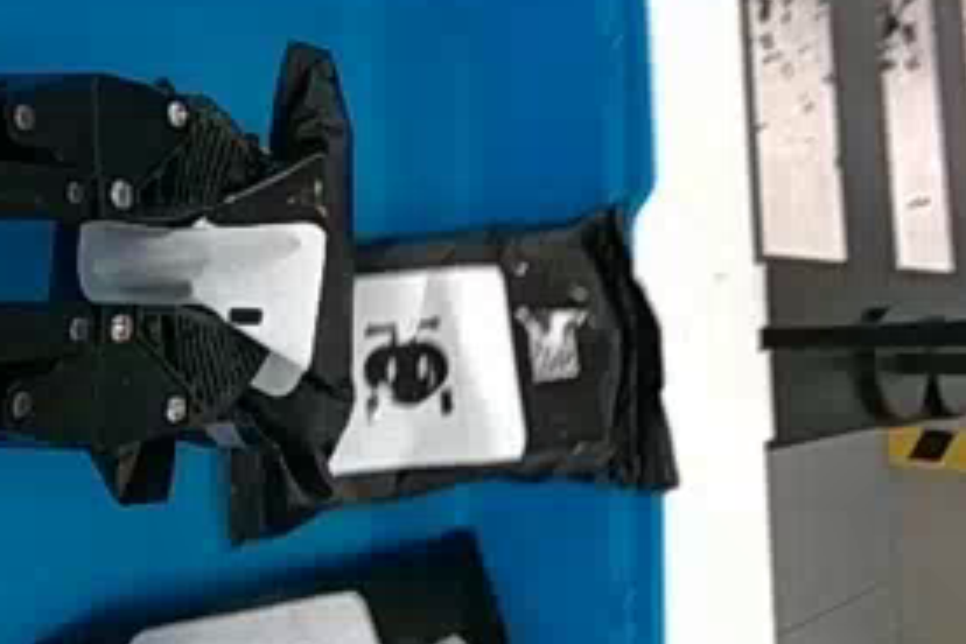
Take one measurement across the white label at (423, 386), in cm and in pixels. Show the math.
Real span ≈ 5.0 cm
Edges: (414, 274), (430, 466)
Span in pixels = √((430 - 414)² + (466 - 274)²) = 193 px
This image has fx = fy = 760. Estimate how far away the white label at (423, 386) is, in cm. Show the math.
Distance = focal length × real span / span in pixels = 760 × 5.0 / 193 = 19.7 cm
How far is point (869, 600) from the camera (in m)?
1.976
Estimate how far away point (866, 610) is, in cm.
196.2
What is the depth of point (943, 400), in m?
2.350
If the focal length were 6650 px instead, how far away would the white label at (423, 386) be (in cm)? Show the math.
Distance = focal length × real span / span in pixels = 6650 × 5.0 / 193 = 172.3 cm
